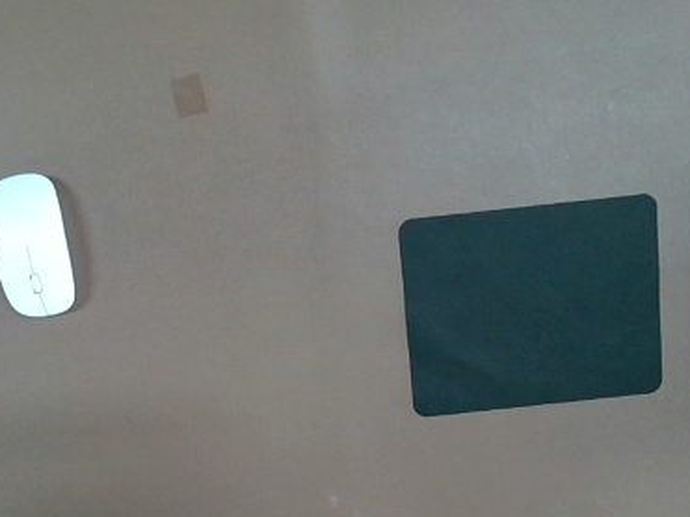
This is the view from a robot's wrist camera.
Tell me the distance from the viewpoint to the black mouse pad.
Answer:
58.5 centimetres
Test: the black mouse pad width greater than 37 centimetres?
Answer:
no
